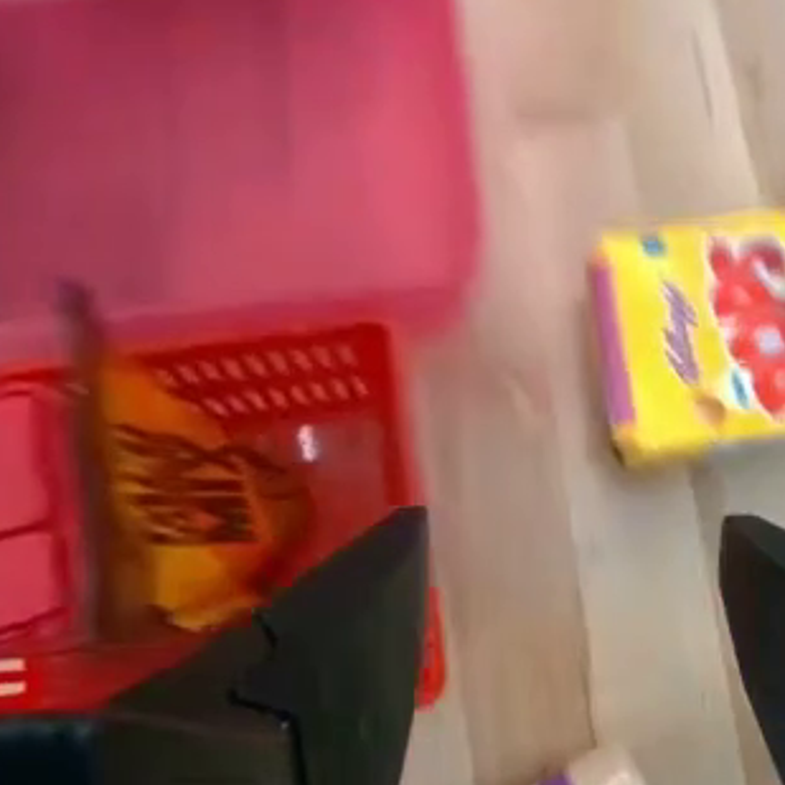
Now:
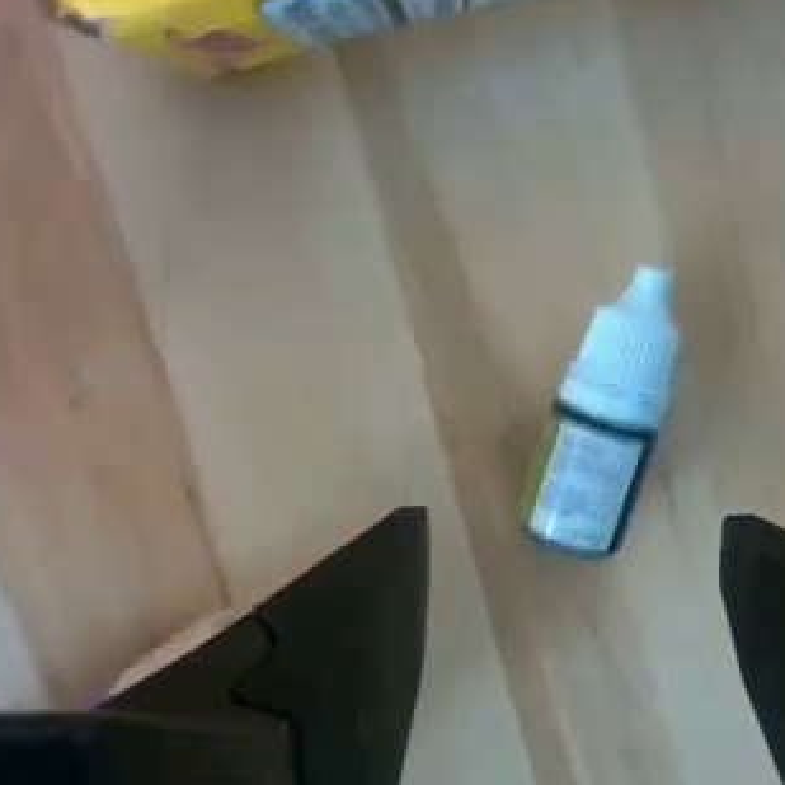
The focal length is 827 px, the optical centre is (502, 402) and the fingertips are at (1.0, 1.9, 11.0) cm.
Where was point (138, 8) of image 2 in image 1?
[664, 441]
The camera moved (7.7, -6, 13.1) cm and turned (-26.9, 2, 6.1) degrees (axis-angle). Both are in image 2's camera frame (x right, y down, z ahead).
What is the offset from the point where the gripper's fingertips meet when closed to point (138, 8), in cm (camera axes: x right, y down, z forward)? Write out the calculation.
Same point in image 1: (664, 441)
Lens distortion: small
Corrected for the turn = (664, 441) rotated by (26.9, -2, -6.1) degrees = (630, 14)
Parallax in x = 630 − 138 = 492 px
Pixels from centre = 630 − 502 = 128 px
Depth = (focal length × move right − pixels from centre × move ahead) ÷ parallax = (827 × 7.7 − 128 × 13.1) ÷ 492 = (6367.9 − 1676.8) ÷ 492 = 4691.1 ÷ 492 = 9.5 cm
Right of the camera = (x − centre x) × depth ÷ focal length = (138 − 502) × 9.5 ÷ 827 = -4.2 cm
Down from the camera = (y − centre y) × depth ÷ focal length = (8 − 402) × 9.5 ÷ 827 = -4.5 cm
Offset = (right, down, depth) − fingertips = (-4.2, -4.5, 9.5) − (1.0, 1.9, 11.0) = (-5.2, -6.4, -1.5) cm
Between the fingers? no
